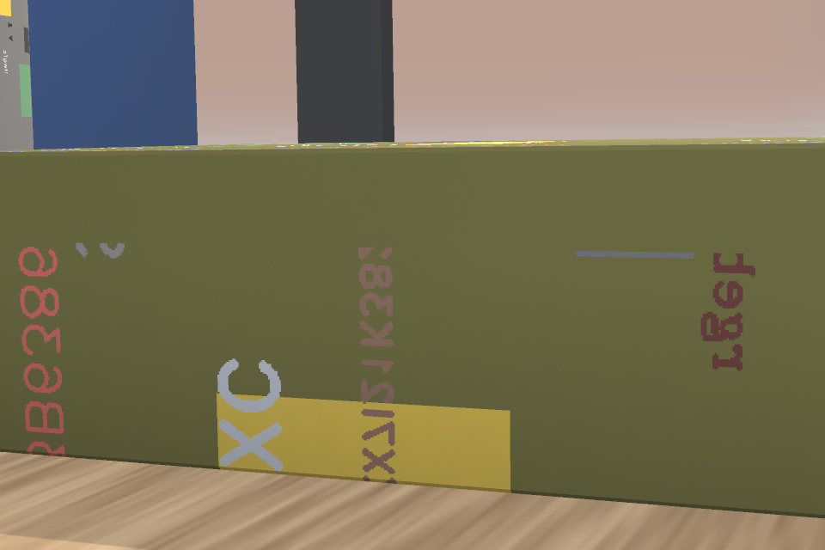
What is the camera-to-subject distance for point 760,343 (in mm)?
221

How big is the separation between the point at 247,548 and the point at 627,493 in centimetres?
6.4

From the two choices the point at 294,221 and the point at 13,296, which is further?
the point at 13,296

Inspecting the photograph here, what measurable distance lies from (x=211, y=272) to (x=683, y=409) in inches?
3.46

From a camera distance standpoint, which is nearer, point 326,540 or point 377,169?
point 326,540

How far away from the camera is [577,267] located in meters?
0.23

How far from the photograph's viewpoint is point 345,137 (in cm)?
305.1

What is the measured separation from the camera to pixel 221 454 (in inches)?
10.17

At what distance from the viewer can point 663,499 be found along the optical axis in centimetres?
22.9

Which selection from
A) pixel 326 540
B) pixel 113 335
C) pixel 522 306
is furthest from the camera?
pixel 113 335

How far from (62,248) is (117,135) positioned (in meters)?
1.05

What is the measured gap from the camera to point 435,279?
9.44 inches

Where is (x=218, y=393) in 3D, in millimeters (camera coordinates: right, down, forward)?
(-35, 22, 257)

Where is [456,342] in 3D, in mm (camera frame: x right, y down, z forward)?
(8, 11, 239)

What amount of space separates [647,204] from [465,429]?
0.05 metres

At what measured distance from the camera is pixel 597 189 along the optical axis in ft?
0.75

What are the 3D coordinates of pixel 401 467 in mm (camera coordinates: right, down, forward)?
(-2, 34, 245)

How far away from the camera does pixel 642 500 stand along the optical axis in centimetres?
23.1

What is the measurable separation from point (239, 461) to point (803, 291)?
4.13 inches

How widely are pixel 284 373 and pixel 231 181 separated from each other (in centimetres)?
3.6

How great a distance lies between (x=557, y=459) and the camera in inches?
9.26

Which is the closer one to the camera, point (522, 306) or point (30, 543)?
point (30, 543)

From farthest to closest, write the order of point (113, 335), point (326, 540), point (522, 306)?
point (113, 335)
point (522, 306)
point (326, 540)
